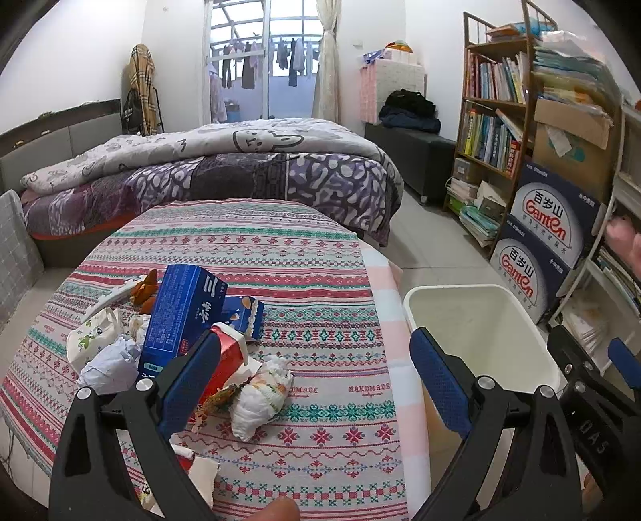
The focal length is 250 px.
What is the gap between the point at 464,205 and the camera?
1.02 m

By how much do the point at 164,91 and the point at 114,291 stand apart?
2.91 meters

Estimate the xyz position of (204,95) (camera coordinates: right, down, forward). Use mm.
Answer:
(-1220, -1858, 2017)

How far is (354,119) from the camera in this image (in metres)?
2.21

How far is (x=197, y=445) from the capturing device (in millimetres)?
158

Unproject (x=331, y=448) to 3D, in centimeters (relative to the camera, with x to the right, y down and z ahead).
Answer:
(1.3, 15.6, 16.8)

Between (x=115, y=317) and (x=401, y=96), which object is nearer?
(x=115, y=317)

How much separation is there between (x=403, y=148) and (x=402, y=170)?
15.0cm

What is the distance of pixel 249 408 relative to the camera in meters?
0.17

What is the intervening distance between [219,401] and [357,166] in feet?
1.98

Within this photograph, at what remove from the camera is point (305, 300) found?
316 mm

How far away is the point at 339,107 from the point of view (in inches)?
84.13

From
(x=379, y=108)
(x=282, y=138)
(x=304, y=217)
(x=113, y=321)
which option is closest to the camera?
(x=113, y=321)

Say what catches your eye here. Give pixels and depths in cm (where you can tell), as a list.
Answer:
- bed (224, 168): 58.9 cm
- tall blue box (180, 313): 22.0 cm
- red carton (224, 357)
- patterned tablecloth (281, 257): 39.2 cm
- crumpled printed wrapper (261, 393): 18.4 cm
- small blue pack (244, 313): 26.5 cm

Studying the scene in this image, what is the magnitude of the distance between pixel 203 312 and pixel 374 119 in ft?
7.05

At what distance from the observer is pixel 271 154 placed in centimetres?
61.9

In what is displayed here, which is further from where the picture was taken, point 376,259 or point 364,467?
point 376,259

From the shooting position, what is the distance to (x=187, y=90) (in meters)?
1.93
